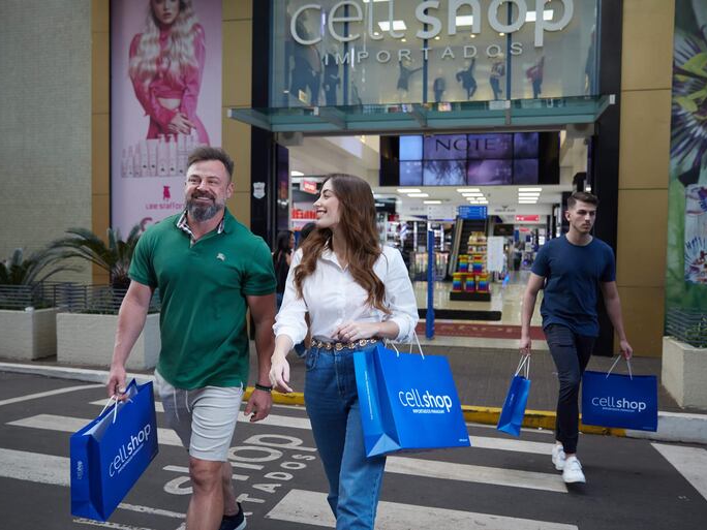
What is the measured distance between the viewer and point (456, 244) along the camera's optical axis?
31.4m

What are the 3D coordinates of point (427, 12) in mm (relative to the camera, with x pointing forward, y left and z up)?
(11904, -1269, 4331)

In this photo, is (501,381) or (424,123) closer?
(501,381)

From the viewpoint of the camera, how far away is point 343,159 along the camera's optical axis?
21766 millimetres

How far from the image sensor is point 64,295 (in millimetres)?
10921

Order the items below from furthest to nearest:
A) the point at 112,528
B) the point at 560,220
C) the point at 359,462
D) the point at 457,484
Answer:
the point at 560,220
the point at 457,484
the point at 112,528
the point at 359,462

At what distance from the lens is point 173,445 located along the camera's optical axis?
19.6ft

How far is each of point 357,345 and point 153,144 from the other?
10947 millimetres

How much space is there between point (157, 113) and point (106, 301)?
4.37 metres

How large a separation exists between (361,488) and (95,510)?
3.63 ft

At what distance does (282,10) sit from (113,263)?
17.9ft

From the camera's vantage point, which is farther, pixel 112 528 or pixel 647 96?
pixel 647 96

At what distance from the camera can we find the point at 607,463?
19.1 feet

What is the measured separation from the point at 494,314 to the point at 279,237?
28.3ft

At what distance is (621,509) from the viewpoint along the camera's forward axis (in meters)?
4.65

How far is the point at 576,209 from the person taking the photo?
17.3 feet

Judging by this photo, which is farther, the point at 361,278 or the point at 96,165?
the point at 96,165

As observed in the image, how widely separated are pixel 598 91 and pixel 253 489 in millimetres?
8719

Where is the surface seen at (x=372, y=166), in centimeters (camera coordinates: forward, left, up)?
(2489, -69, 353)

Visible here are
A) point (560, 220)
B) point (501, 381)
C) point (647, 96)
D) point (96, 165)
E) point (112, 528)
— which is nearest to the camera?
point (112, 528)

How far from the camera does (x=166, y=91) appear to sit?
12.9m

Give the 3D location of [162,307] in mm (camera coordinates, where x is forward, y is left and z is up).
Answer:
(3447, 948, -211)

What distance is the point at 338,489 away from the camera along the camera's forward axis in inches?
128
